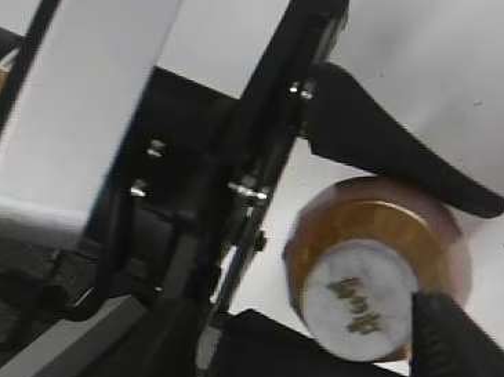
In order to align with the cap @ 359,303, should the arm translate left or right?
Right, I think.
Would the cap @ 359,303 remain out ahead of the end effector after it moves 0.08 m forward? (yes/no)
No
